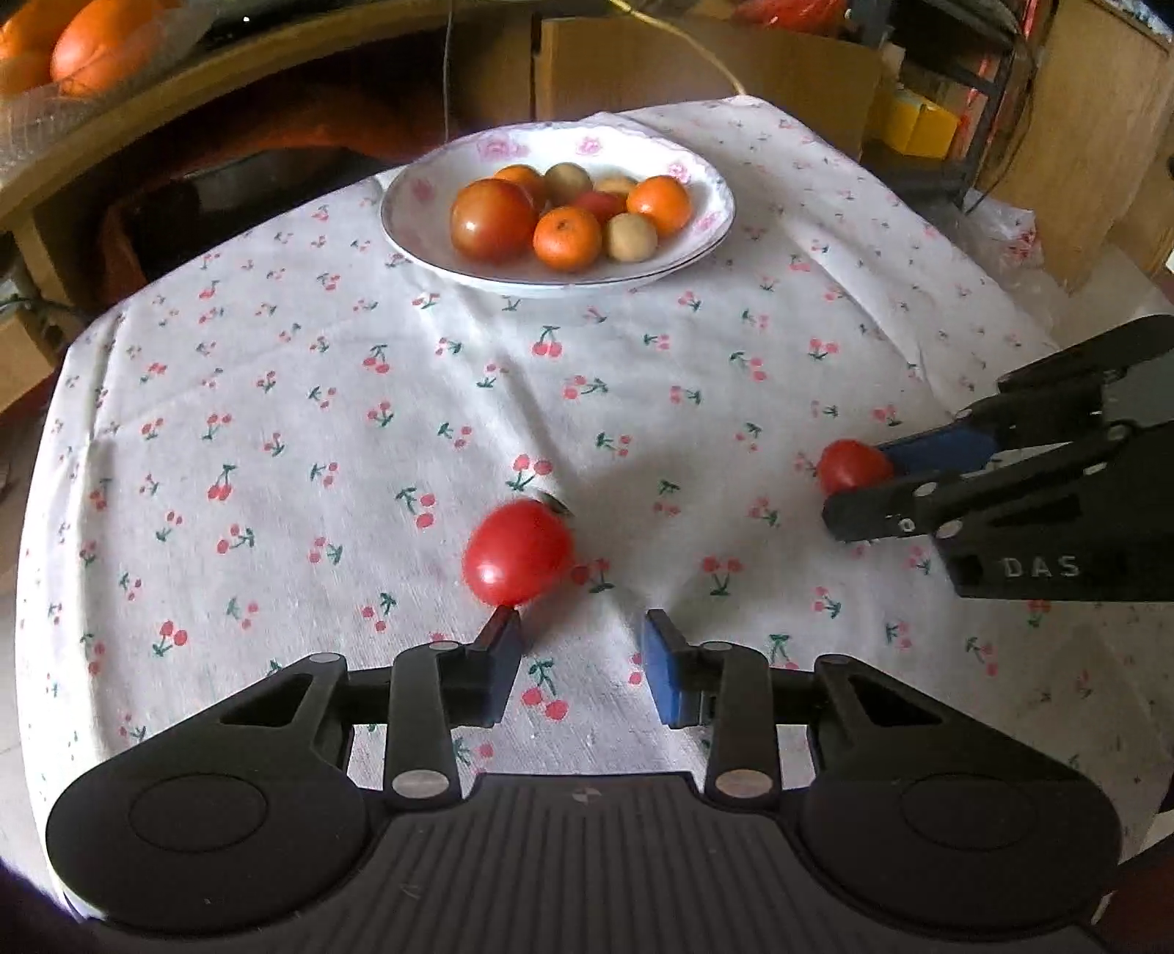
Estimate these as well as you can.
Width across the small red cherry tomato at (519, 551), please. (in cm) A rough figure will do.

4cm

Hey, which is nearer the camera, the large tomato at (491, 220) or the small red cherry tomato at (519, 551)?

The small red cherry tomato

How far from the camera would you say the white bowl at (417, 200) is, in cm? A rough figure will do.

26cm

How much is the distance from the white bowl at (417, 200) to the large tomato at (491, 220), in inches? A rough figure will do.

3in

